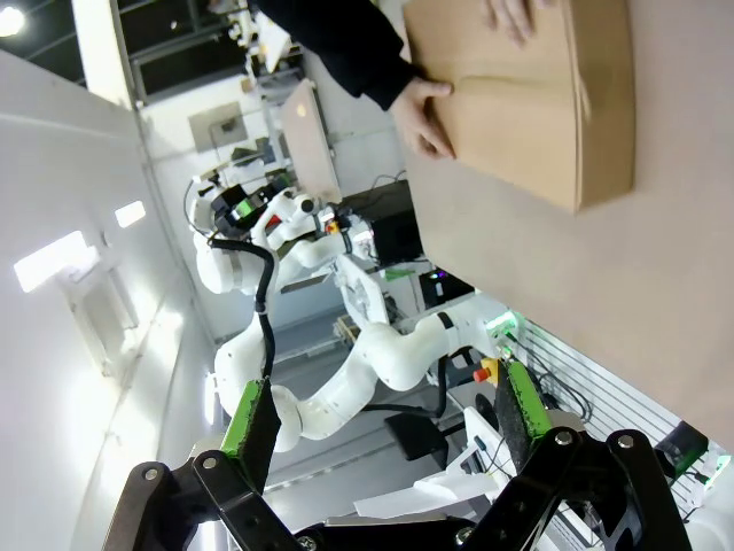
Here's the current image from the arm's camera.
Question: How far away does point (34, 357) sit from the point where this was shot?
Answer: about 5.5 ft

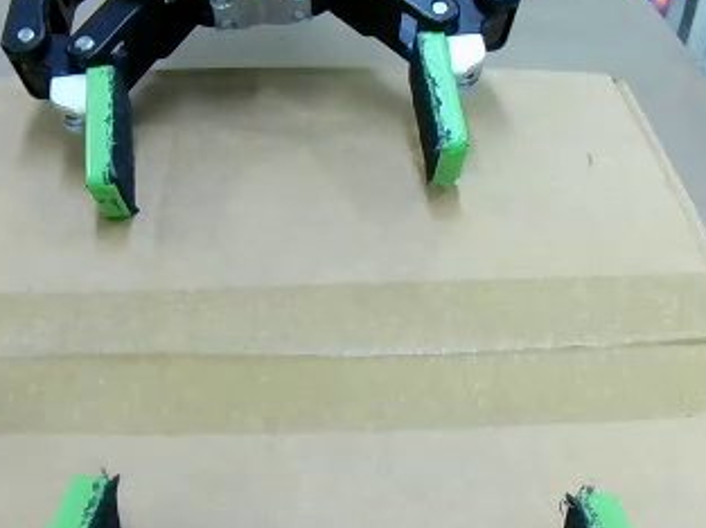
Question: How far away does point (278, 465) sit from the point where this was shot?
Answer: about 0.5 ft

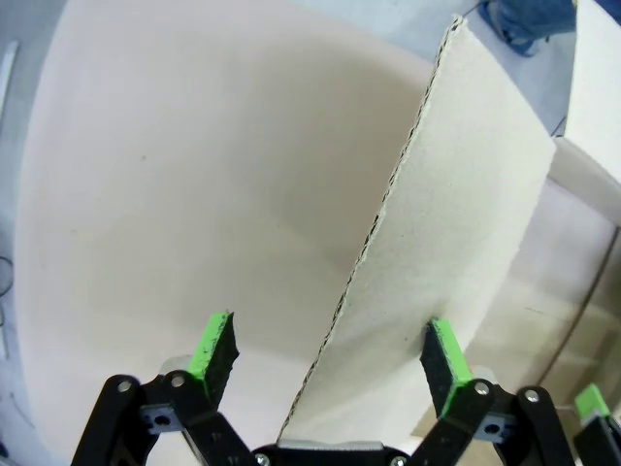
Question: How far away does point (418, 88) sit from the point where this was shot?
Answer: about 0.8 ft

